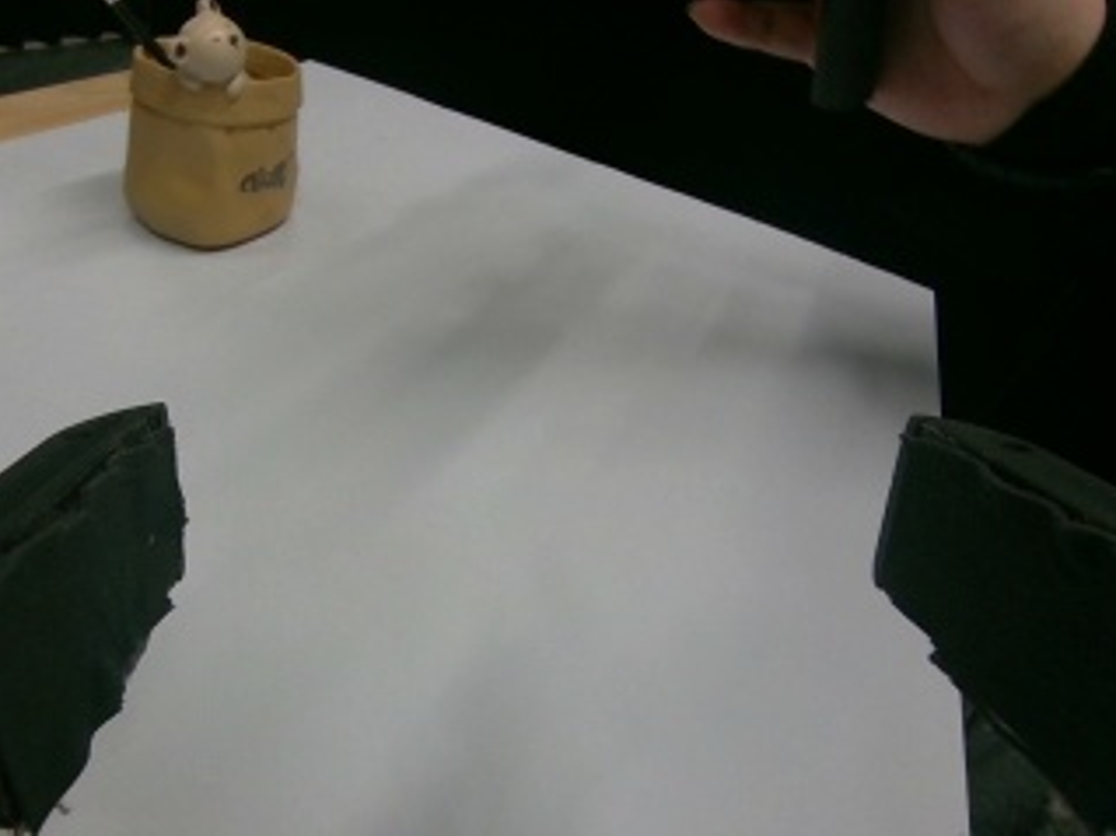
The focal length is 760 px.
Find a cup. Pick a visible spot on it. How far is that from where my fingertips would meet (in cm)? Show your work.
Where the fingertips would meet: pixel (522, 467), depth ≈ 11.4 cm
Cup: pixel (211, 145), depth ≈ 33.4 cm
Forward = object depth - fingertip depth = 33.4 - 11.4 = 22.0 cm
Right of the fingertips ≈ -11.9 cm
Down from the fingertips ≈ -12.8 cm
Total distance = √(forward² + right² + down²) = √(22.0² + (-11.9)² + (-12.8)²) = 28.1 cm
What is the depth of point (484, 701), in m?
0.212
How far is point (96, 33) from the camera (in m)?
2.366
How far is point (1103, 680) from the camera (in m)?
0.063
